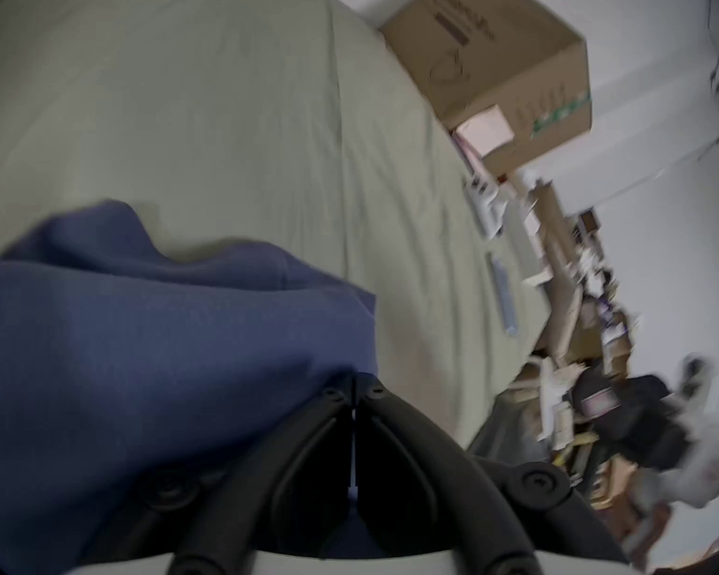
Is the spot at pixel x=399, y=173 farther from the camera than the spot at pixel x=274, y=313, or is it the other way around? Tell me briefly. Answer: Looks like the spot at pixel x=399, y=173.
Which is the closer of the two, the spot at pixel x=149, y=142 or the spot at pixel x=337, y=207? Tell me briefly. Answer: The spot at pixel x=149, y=142.
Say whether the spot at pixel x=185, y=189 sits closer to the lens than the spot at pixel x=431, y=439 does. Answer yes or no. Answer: No.
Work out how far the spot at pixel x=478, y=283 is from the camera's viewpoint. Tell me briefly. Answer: 34.8 cm from the camera.
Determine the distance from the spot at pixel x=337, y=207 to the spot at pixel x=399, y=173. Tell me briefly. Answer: Close to 12.6 cm.
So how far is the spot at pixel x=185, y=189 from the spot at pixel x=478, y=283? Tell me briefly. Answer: That's roughly 35.0 cm.
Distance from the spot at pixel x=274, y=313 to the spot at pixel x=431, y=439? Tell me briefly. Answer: Roughly 7.7 cm.
